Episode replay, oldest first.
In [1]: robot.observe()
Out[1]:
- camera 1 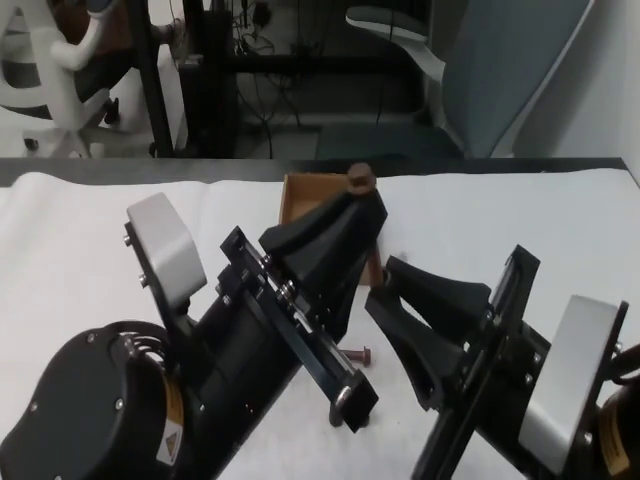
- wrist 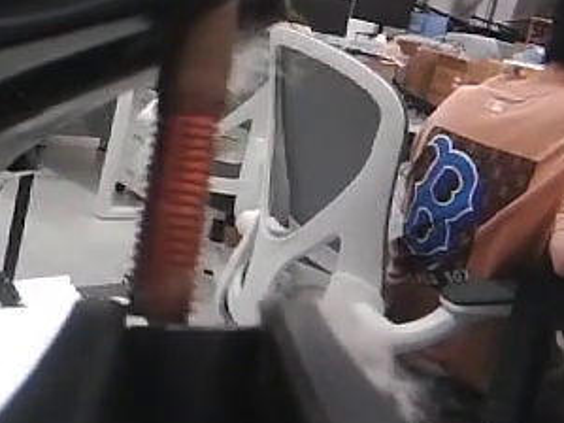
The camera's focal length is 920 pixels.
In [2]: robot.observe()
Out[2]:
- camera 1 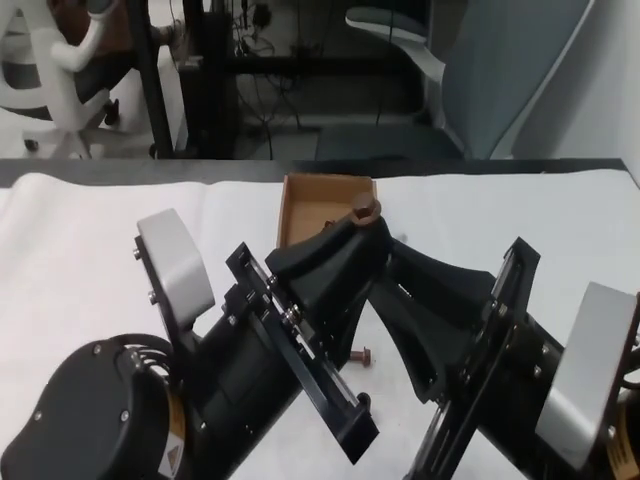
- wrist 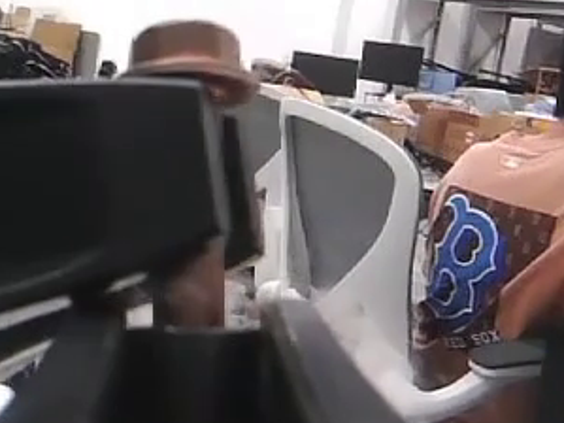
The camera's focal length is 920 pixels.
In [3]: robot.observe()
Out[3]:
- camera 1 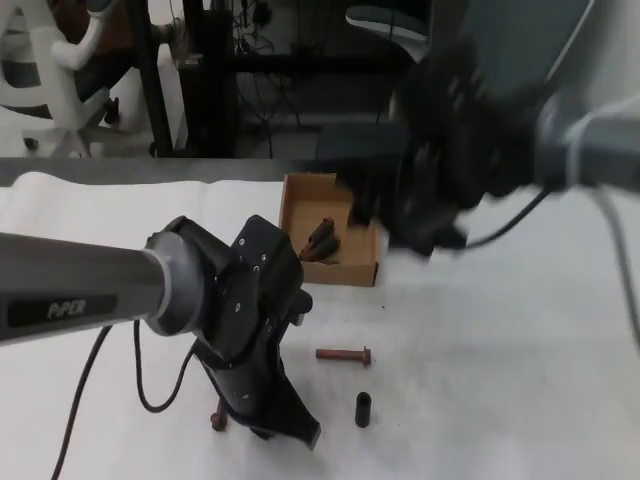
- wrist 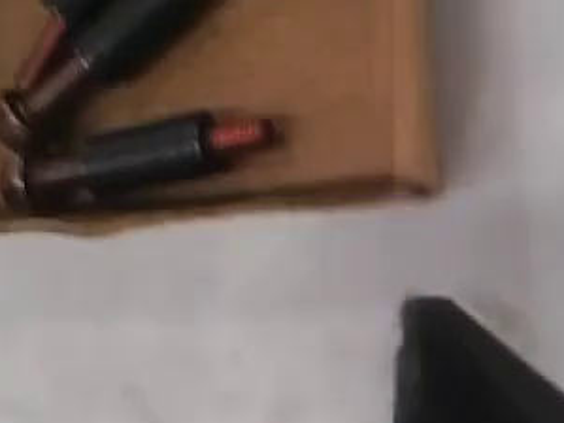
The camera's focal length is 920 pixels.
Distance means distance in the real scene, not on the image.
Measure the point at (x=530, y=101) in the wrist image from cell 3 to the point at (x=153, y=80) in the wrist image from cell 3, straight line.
0.10 metres
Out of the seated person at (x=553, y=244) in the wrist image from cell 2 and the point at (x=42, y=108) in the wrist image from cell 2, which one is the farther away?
the seated person at (x=553, y=244) in the wrist image from cell 2
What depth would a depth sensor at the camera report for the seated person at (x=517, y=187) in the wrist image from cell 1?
1.58 metres
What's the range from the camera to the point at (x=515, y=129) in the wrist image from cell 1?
1.61 metres
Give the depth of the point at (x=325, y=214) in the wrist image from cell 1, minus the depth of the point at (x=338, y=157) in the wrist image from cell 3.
1.43 metres
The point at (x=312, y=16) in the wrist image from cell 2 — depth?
6.03 metres
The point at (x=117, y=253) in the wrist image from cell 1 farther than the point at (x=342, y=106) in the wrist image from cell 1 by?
1.86 metres
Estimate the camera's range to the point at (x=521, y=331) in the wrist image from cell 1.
1.50 metres
